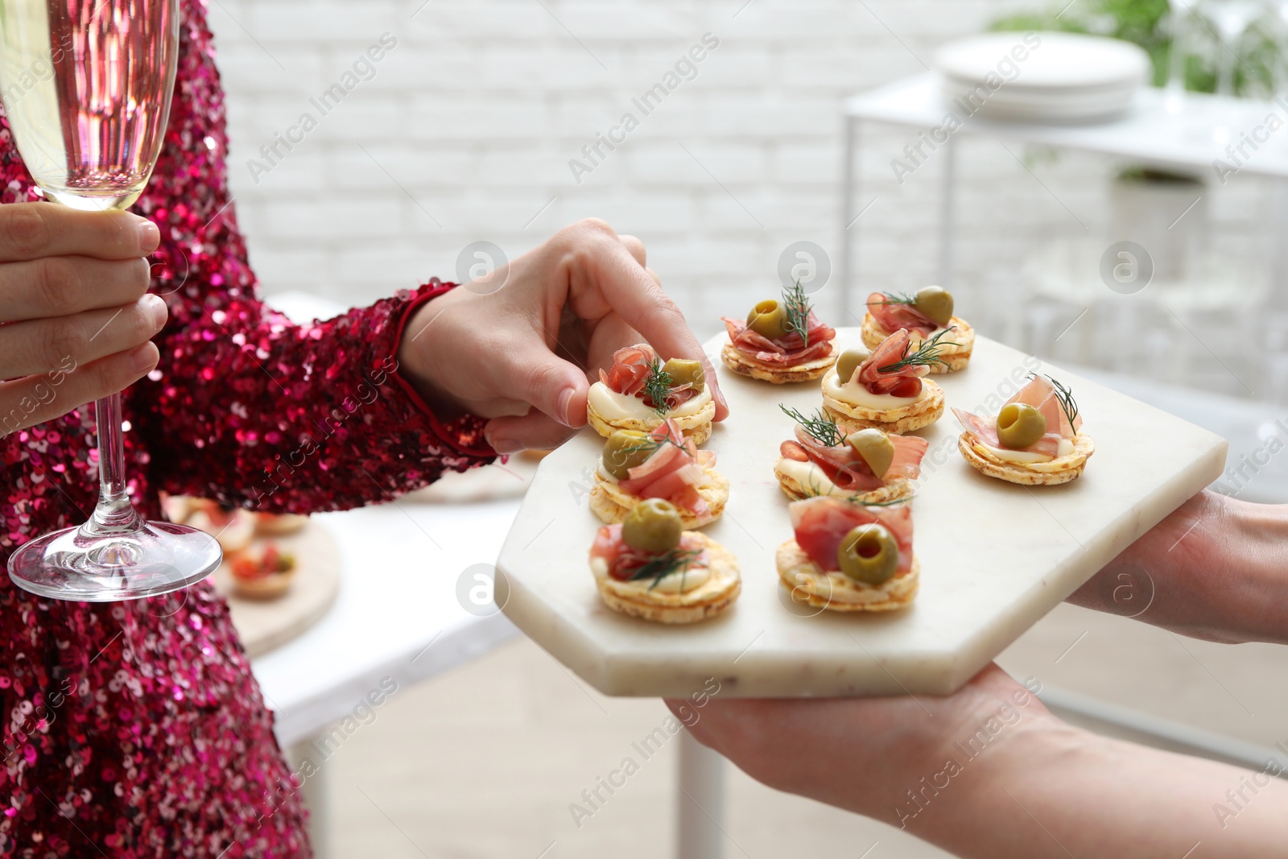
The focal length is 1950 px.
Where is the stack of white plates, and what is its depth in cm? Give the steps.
Pixel: (1041, 76)
Endpoints: (943, 76), (1149, 73)
Apparent size = sqrt((1149 - 943)^2 + (76 - 73)^2) = 206 px
True size: about 25.0 cm
Distance from the camera = focal length * true size / apparent size = 1950 * 25.0 / 206 = 236.7 cm
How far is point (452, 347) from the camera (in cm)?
122.5
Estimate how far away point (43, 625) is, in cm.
112.2
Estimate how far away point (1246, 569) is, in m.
1.257
